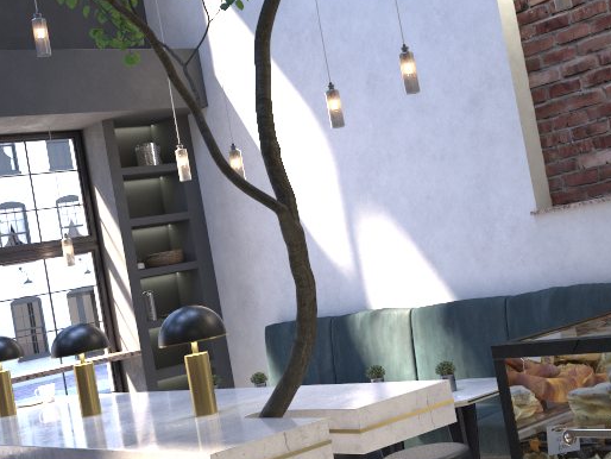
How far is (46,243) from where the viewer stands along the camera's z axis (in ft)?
28.8

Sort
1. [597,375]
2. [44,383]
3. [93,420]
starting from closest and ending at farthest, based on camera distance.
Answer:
[597,375]
[93,420]
[44,383]

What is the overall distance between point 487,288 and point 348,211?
4.65 ft

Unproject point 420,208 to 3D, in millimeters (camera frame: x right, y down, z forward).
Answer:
(771, -140, 7047)

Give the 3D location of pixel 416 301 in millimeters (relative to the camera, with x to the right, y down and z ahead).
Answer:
(761, 492, 7189)

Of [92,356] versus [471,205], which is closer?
[471,205]

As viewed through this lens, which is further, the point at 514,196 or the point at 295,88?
the point at 295,88

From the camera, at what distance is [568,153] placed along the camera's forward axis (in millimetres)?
6162

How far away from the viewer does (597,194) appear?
603 centimetres

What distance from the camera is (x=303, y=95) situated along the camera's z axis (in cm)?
791

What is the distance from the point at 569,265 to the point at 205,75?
4.03m

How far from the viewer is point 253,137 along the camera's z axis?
8497 millimetres

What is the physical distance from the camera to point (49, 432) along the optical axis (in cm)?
455

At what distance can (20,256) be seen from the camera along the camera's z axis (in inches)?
341

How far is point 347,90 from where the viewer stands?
7495 millimetres

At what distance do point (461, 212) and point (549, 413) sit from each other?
4657mm

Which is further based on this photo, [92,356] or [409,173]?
[92,356]

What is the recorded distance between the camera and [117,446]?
12.1ft

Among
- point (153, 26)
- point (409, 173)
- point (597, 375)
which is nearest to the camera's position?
point (597, 375)

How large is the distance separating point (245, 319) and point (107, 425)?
4.53m

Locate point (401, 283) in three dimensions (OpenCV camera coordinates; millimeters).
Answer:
(665, 374, 7292)

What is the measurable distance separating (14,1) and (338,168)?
10.6 feet

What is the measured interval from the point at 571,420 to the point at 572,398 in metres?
0.05
